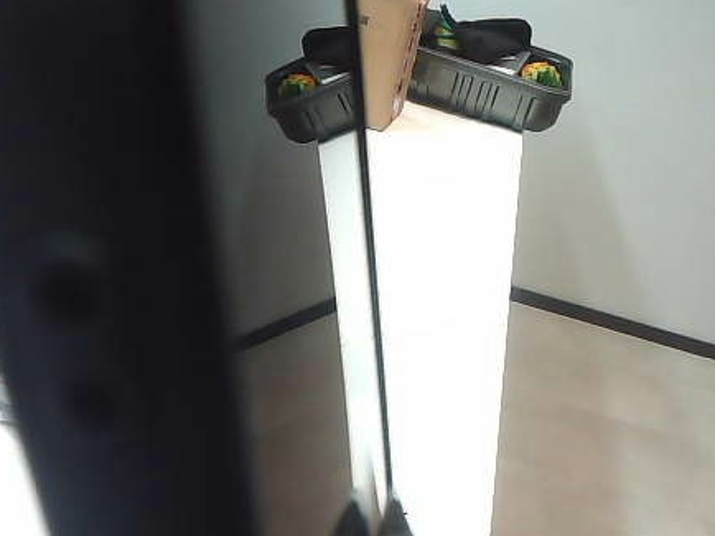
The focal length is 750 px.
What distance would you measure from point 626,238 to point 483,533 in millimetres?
1860

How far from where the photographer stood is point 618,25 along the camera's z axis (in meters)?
1.906

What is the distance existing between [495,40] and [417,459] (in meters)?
1.229

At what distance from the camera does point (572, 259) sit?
2.259 m

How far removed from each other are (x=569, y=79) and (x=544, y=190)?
67.4 centimetres

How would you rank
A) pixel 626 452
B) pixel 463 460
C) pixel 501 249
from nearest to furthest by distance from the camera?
pixel 463 460, pixel 501 249, pixel 626 452

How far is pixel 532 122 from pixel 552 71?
20.5cm

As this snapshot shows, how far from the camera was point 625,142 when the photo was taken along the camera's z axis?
80.76 inches

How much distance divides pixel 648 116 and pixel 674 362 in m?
0.779

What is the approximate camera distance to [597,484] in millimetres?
1679

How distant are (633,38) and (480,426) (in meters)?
1.644

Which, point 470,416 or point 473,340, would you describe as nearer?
point 470,416

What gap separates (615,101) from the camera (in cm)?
200.3

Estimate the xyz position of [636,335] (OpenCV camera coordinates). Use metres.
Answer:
(0.881, 0.214, 2.313)

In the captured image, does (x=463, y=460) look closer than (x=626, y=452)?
Yes

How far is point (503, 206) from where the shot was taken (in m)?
1.044

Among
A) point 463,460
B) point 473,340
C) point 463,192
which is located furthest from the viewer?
point 463,192

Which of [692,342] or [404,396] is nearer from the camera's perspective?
[404,396]

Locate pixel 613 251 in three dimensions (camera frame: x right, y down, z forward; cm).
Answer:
(77.5, -4.9, 221.0)

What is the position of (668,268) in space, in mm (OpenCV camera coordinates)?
(933, 1, 2188)

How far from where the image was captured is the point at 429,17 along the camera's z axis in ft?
4.973

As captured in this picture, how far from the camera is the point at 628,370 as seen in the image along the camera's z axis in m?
2.156

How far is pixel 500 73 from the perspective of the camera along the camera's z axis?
4.541ft
